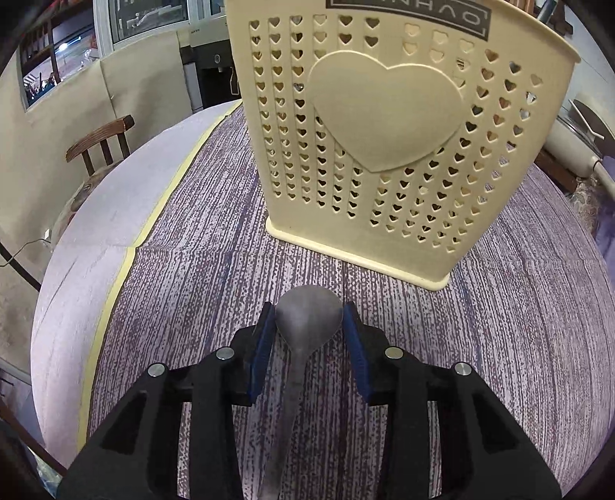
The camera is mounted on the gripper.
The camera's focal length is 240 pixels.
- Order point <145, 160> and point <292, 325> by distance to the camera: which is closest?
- point <292, 325>
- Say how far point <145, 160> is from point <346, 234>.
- 293 mm
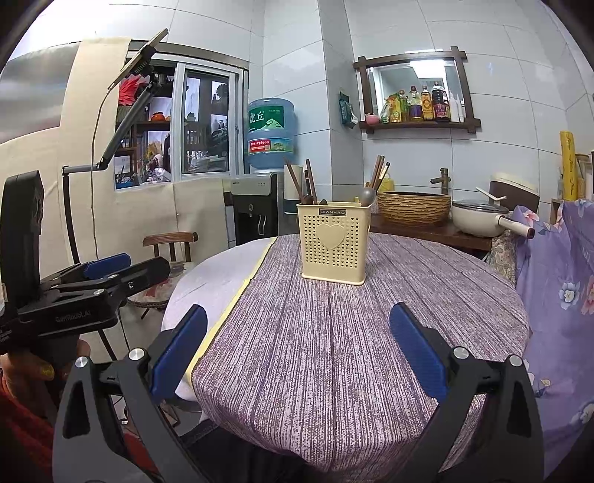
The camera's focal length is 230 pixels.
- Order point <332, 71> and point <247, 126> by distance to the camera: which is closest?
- point <332, 71>
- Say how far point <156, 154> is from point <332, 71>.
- 1087 mm
